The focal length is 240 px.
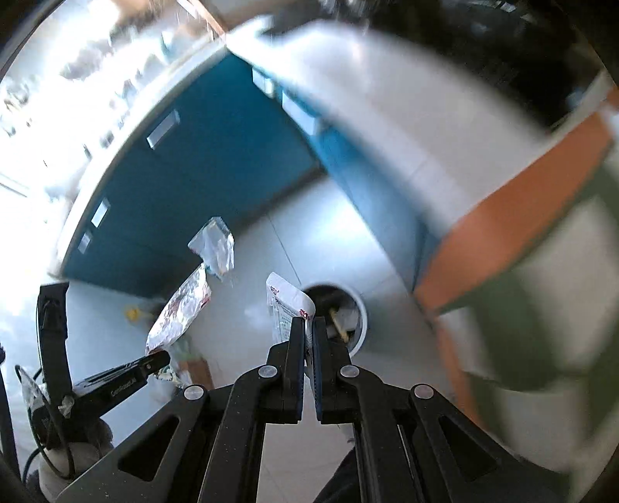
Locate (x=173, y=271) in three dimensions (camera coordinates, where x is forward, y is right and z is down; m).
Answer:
(1.158, -0.736, 0.049)

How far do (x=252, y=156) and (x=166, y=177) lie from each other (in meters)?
0.331

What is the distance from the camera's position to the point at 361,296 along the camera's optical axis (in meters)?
0.873

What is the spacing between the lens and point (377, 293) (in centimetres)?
85.1

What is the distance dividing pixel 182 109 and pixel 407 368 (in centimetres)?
113.0

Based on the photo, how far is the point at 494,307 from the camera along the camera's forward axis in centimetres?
8.8

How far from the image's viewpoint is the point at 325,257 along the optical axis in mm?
976

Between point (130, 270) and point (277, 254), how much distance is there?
775 millimetres

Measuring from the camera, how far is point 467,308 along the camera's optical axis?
0.121 m

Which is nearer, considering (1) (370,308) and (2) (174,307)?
(2) (174,307)

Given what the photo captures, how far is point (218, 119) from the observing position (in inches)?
24.45

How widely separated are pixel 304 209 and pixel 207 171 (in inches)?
18.68

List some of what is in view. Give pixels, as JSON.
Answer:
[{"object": "small white sachet", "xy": [284, 306]}, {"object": "white round trash bin", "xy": [357, 313]}, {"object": "orange-edged table", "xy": [522, 216]}]

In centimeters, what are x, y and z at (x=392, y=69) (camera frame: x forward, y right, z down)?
(11.3, 5.8, -13.2)

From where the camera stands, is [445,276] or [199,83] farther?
[199,83]

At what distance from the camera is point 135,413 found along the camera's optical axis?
0.711 m

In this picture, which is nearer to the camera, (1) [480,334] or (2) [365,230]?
(1) [480,334]

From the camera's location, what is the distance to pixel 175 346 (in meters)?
1.008
